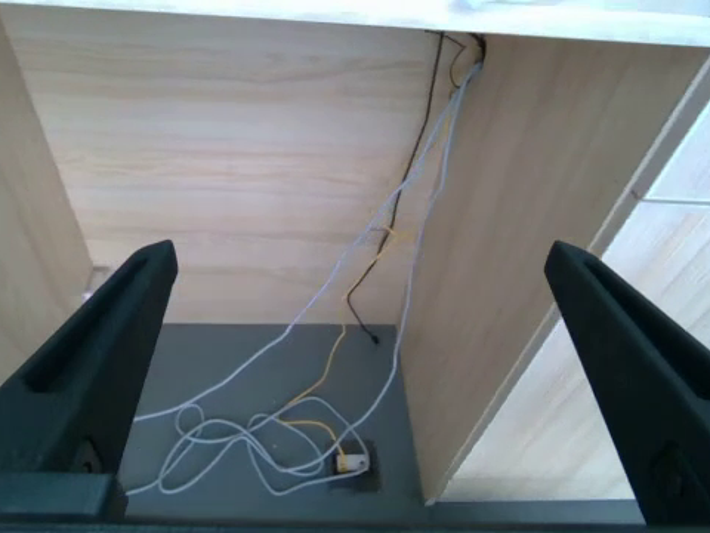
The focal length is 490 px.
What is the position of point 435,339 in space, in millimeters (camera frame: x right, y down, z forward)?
(157, 148, 1016)

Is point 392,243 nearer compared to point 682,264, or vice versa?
point 682,264

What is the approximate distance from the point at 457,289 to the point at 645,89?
1.583 feet

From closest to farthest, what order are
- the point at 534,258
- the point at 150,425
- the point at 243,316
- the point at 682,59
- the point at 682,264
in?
the point at 682,59 < the point at 682,264 < the point at 534,258 < the point at 150,425 < the point at 243,316

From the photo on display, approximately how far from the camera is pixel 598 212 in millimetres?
524

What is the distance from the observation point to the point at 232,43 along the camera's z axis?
2.690 ft

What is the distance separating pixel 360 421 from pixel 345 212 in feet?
1.555

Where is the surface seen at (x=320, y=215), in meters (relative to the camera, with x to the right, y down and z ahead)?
(-0.076, -0.105, 1.075)

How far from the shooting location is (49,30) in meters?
0.782

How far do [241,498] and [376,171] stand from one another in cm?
71.9

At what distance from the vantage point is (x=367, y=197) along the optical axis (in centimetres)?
105.5

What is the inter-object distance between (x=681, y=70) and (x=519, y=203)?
0.273 metres

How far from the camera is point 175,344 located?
1.229 metres

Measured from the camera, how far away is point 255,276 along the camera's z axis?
1.187m

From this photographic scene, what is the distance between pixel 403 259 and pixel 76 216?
70.8cm

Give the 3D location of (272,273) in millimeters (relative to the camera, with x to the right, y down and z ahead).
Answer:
(-195, 19, 1187)

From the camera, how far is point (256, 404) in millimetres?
1150

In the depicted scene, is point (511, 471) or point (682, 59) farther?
point (511, 471)

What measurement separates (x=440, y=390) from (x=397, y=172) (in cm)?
43.0

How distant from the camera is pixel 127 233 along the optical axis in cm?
107.0

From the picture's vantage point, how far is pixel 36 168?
875 millimetres

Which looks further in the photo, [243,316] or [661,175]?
[243,316]

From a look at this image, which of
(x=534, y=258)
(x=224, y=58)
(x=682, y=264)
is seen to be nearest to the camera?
(x=682, y=264)
